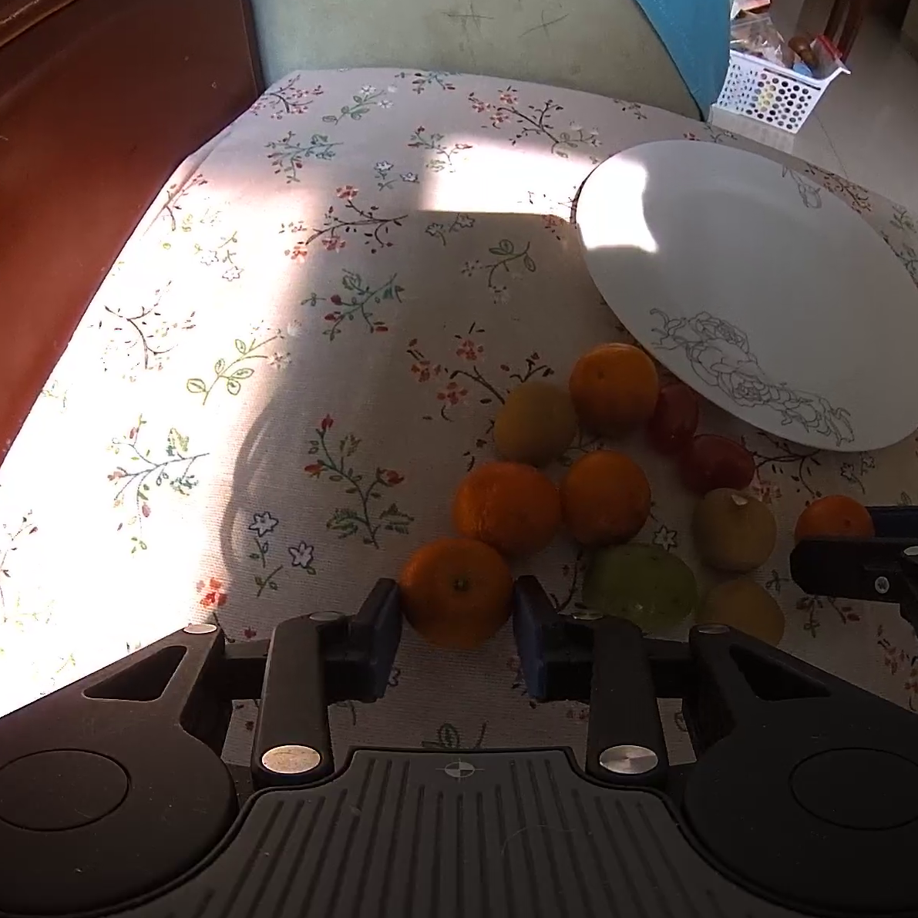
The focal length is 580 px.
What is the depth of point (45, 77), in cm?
15.7
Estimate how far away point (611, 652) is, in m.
0.090
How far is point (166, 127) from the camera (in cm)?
25.6
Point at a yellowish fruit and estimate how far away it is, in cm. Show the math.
Position in the image: (535, 423)
Endpoints: (498, 413), (575, 433)
Size in the image = sqrt((575 - 498)^2 + (433 - 413)^2) = 80 px
Real size: about 2.7 cm
Depth = focal length * real size / size in the image = 580 * 2.7 / 80 = 19.6 cm
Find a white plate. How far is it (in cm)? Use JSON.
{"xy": [761, 290], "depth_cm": 24.5}
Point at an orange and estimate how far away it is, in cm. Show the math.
Position in the image: (458, 583)
Endpoints: (453, 647), (457, 539)
Size in the image = sqrt((457 - 453)^2 + (647 - 539)^2) = 108 px
Real size: about 2.8 cm
Depth = focal length * real size / size in the image = 580 * 2.8 / 108 = 15.0 cm
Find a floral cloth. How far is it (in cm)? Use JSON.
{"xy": [274, 395], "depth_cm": 21.4}
